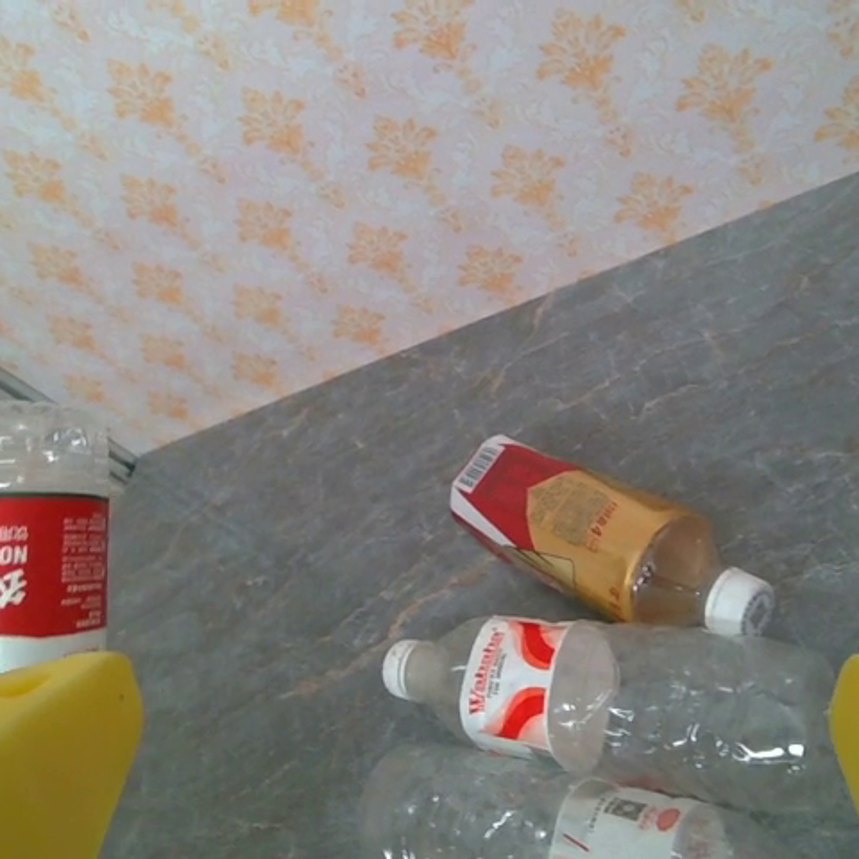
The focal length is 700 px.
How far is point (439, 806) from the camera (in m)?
0.31
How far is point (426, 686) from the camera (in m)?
0.36
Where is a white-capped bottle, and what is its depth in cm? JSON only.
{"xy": [697, 714], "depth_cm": 27.3}
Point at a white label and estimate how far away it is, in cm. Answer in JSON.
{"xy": [505, 688], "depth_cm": 31.9}
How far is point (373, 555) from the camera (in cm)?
51.1
